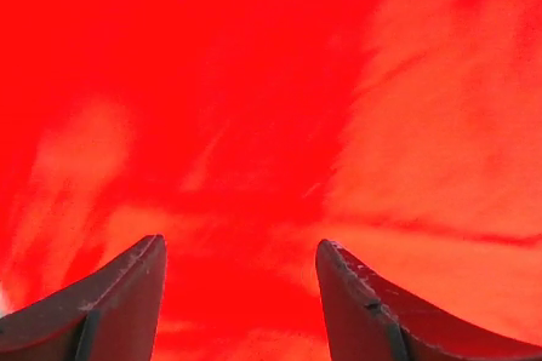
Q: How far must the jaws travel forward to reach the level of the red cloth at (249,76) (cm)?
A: 12.3
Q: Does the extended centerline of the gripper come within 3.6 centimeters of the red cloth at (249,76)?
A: yep
